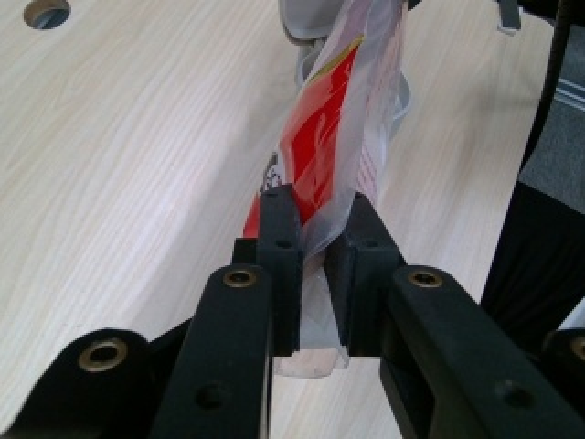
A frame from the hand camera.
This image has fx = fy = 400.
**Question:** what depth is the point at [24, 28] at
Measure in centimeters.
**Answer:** Roughly 41.2 centimeters.

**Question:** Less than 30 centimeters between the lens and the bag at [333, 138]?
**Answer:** Yes

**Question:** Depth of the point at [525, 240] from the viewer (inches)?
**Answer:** The depth is 17.5 inches.

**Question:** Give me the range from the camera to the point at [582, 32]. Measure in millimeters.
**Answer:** About 1301 millimeters from the camera.

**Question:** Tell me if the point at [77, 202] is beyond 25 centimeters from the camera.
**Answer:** Yes

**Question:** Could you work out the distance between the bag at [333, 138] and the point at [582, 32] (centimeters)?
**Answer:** They're about 162.2 centimeters apart.

